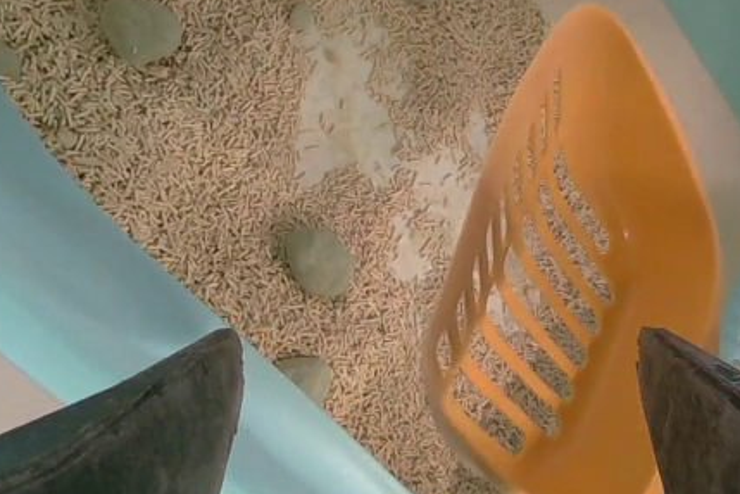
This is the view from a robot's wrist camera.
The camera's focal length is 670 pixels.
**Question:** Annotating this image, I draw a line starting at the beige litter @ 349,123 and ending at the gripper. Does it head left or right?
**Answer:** right

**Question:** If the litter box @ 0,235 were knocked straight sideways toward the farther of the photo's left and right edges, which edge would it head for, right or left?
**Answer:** right

